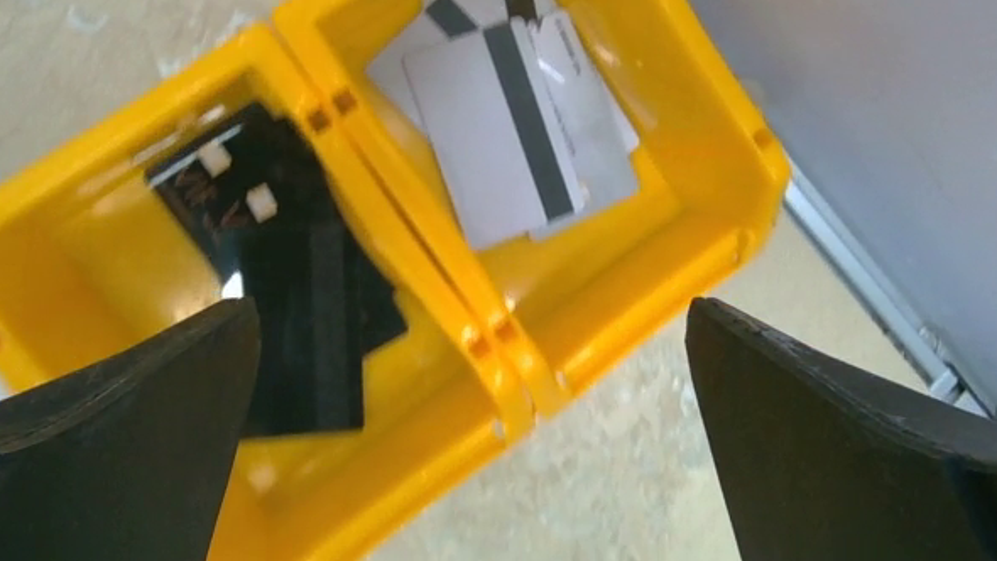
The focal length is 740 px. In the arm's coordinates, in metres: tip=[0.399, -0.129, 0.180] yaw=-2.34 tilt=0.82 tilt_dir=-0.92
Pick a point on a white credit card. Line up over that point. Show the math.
White credit card: pixel (475, 80)
Where the gripper would land: (431, 273)
Error right in the picture ≈ 0.026 m
Error up in the picture ≈ 0.072 m
Picture right, in the arm's axes = (cos(yaw), sin(yaw)) = (cos(-2.34), sin(-2.34)) = (-0.696, -0.718)
Picture up, in the arm's axes = (-sin(yaw), cos(yaw)) = (0.718, -0.696)
Move = error right × picture right + error up × picture up = 0.026 × (-0.696, -0.718) + 0.072 × (0.718, -0.696) = (0.034, -0.069) m
New position = tip + move = (0.399, -0.129) + (0.034, -0.069) = (0.433, -0.198) m
Length of the move = √(0.034² + (-0.069)²) = 0.077 m
Lined up before the move (within 0.02 m)? 0.077 ≥ 0.02, so no
